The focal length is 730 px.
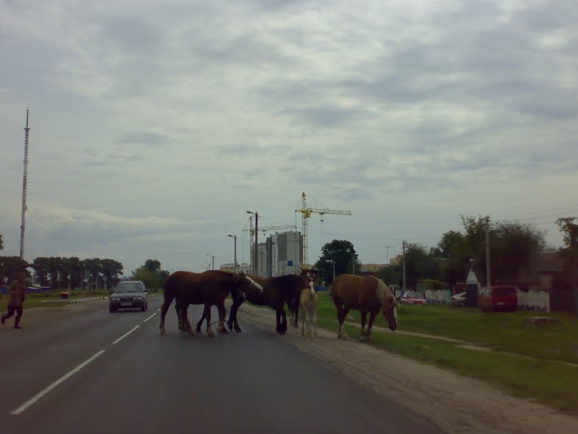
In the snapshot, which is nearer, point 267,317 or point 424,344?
point 424,344

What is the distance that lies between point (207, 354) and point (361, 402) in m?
6.78

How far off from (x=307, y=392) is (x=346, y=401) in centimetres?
90

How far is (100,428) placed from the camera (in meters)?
8.55

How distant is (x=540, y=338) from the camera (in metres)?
24.8

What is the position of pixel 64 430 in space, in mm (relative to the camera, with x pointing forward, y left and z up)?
(8404, 2608, -2476)

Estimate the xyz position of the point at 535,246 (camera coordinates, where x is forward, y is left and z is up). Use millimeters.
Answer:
(64571, -21661, -2582)

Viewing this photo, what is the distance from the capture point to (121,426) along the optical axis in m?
8.66

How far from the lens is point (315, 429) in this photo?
8559mm

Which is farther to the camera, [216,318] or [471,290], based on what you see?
[471,290]

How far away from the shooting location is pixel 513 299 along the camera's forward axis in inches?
2017

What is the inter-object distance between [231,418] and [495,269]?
60.7 m

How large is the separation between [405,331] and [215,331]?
900cm

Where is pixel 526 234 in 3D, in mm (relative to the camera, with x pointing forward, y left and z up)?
(64433, -20855, -1546)

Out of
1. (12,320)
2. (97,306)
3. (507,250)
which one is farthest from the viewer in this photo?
(507,250)

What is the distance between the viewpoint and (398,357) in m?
17.5

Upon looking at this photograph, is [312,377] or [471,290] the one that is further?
[471,290]

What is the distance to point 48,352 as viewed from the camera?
1775cm

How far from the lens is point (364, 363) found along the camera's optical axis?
15746mm

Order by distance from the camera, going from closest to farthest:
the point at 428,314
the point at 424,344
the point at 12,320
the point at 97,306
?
the point at 424,344, the point at 12,320, the point at 428,314, the point at 97,306

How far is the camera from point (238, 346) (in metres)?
18.8

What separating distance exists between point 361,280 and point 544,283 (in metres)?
53.7

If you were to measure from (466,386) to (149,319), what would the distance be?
70.3 ft
